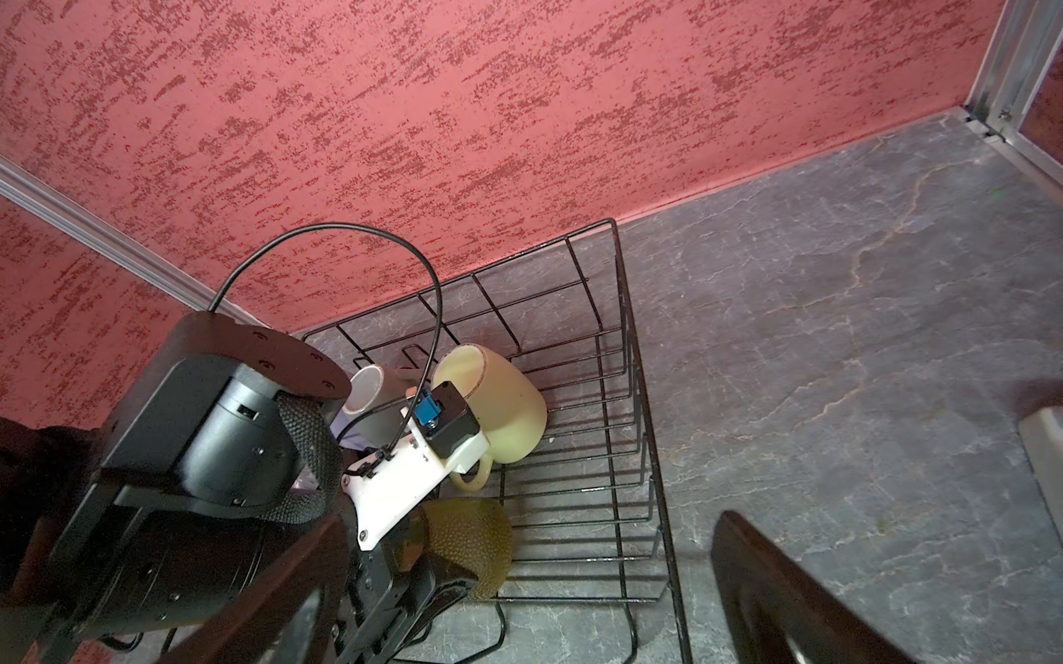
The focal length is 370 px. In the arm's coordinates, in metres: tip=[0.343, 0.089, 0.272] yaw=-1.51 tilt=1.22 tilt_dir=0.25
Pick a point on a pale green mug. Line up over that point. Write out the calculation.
Pale green mug: pixel (507, 413)
Where the gripper would land: (692, 624)
Gap right in the image ≈ -0.103 m
Gap up in the image ≈ 0.137 m
Image right, in the arm's axes = (cos(yaw), sin(yaw)) = (cos(-1.51), sin(-1.51)) = (0.061, -0.998)
Image up, in the arm's axes = (-sin(yaw), cos(yaw)) = (0.998, 0.061)
Move = gap right · image right + gap up · image up = -0.103 · (0.061, -0.998) + 0.137 · (0.998, 0.061) = (0.130, 0.111) m
New position = tip + move = (0.343, 0.089) + (0.130, 0.111) = (0.473, 0.200) m
Distance to move = √(0.130² + 0.111²) = 0.171 m
Lined up before moving (within 0.02 m)? 0.171 ≥ 0.02, so no
